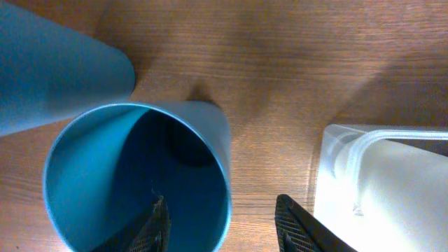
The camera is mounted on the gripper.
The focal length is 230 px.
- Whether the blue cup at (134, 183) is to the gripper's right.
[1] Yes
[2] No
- 2
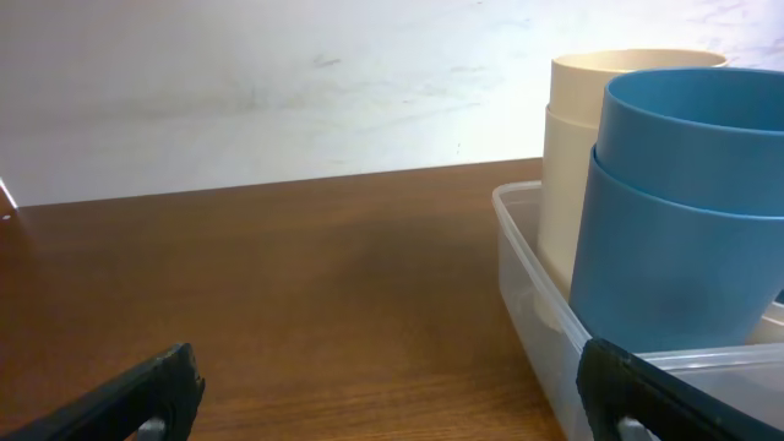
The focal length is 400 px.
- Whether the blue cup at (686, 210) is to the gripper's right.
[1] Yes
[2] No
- 1
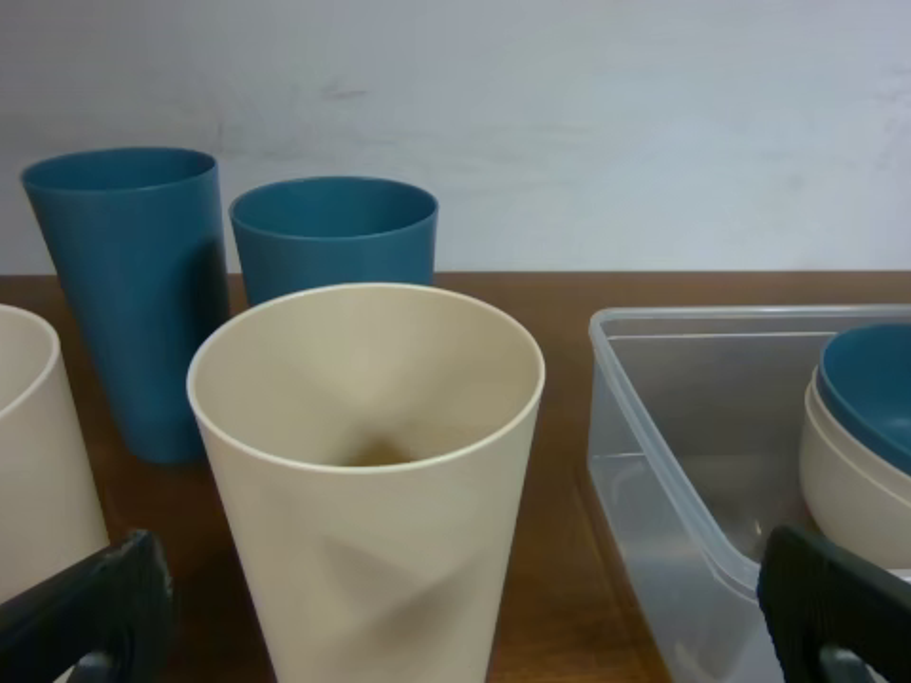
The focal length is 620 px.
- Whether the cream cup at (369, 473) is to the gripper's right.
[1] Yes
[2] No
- 2
